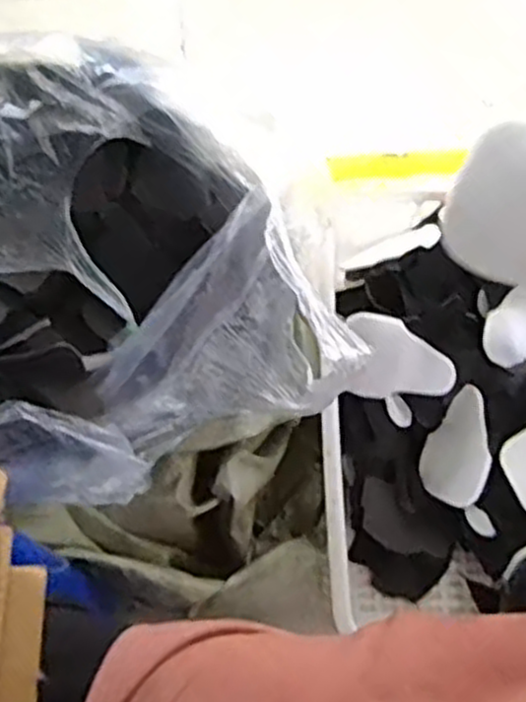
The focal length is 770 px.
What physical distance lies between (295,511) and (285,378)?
1.272 feet

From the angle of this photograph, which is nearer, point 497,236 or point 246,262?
point 497,236

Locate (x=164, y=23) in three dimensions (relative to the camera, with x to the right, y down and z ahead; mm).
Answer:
(-183, -606, 1367)

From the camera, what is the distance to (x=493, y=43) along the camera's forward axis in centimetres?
143.1

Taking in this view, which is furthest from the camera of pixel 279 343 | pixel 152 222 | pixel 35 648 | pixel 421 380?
pixel 421 380

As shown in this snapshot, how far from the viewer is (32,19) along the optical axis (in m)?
1.368

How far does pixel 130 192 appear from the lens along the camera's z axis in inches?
33.77

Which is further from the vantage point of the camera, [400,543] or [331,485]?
[400,543]

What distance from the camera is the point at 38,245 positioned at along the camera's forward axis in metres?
0.815

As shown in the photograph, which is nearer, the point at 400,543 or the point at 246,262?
the point at 246,262

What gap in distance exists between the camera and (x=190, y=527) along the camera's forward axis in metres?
0.881

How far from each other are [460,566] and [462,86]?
849 millimetres

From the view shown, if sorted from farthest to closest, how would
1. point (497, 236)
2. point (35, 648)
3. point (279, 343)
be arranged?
point (279, 343) → point (497, 236) → point (35, 648)

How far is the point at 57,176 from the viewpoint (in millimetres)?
763

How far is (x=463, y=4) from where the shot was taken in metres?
1.438

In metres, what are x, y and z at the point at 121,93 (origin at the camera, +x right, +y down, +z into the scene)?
(-0.138, -0.251, 0.726)

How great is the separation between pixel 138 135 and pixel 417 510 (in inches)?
23.33

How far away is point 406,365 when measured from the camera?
0.945m

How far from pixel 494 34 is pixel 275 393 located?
106.4 centimetres

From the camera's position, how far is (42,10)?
1379mm

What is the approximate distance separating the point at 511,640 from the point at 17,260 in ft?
1.900

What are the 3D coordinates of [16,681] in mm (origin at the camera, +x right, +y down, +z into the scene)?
(-121, 160, 397)

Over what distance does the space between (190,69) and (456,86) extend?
19.40 inches
